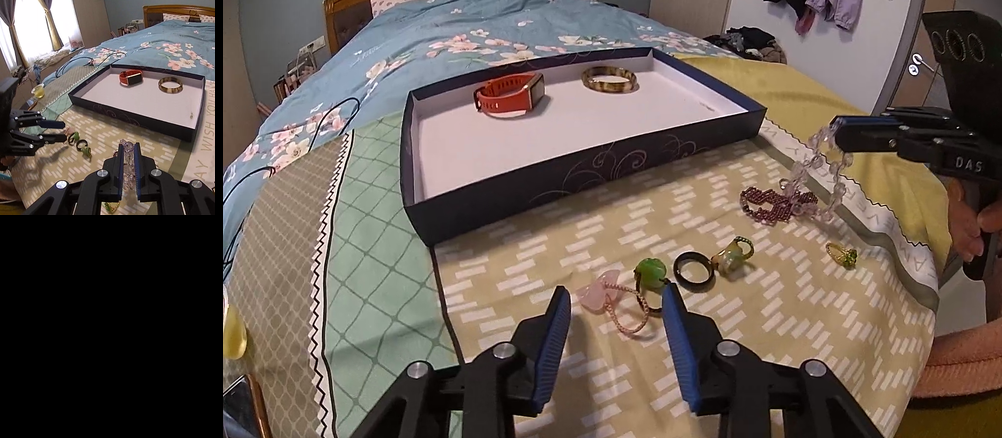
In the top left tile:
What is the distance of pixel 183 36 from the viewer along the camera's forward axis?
0.964 meters

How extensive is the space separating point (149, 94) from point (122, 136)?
13.0 centimetres

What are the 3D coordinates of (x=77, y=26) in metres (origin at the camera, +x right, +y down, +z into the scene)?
(-0.638, -1.566, 2.183)

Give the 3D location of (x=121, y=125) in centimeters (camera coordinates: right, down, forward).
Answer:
(2.7, 3.4, 24.5)

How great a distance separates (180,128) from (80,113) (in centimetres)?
22.1

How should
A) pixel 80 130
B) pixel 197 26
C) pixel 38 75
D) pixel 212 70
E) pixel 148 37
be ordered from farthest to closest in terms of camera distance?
pixel 38 75 > pixel 197 26 > pixel 148 37 > pixel 212 70 > pixel 80 130

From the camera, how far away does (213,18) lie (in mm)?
1068

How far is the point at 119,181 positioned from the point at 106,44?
1.372 m

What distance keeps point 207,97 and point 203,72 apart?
0.302 metres

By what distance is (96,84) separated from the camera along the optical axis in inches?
15.79

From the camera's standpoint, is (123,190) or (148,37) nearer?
(123,190)

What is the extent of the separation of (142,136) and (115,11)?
9.875 feet

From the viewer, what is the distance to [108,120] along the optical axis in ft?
0.871

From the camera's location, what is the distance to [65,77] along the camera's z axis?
1.743ft

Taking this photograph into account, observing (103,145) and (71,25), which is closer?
(103,145)

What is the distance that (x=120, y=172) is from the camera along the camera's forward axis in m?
0.083

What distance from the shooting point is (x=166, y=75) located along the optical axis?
320 millimetres

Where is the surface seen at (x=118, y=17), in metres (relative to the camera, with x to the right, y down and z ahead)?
(0.166, -1.962, 2.372)

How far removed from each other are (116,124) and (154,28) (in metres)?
1.734

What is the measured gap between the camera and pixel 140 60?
0.602m

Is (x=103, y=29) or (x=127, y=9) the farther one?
(x=103, y=29)

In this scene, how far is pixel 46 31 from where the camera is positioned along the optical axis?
6.935 ft

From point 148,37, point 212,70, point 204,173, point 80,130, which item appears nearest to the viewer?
point 204,173
